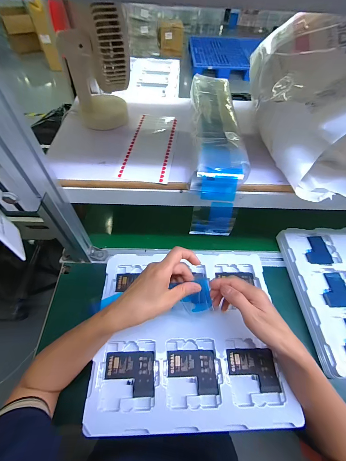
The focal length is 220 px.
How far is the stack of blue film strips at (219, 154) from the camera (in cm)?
39.2
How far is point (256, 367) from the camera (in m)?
0.354
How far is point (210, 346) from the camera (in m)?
0.373
